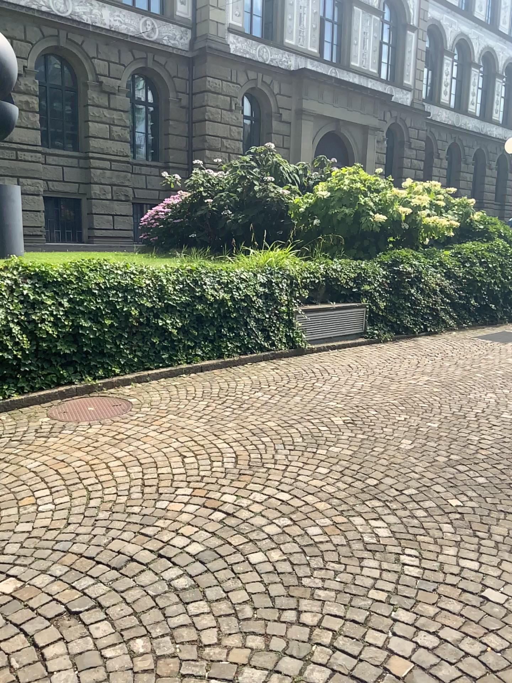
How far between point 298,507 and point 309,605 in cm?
98

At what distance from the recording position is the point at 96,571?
9.16 ft

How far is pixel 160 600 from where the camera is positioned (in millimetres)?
2578

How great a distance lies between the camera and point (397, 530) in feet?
10.6

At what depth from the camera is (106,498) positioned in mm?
3531

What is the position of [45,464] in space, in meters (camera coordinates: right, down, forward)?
(-1.51, 0.94, 4.11)

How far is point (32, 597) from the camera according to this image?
2.61 meters

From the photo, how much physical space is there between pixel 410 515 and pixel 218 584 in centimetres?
135

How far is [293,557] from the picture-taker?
2.94 meters

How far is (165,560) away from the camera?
2.88 m

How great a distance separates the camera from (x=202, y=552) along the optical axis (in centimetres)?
297

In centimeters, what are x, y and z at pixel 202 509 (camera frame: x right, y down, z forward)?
(-32, 106, 343)

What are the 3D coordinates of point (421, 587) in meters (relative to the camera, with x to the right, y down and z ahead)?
(0.79, 1.20, 2.71)

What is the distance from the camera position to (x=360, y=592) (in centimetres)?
265
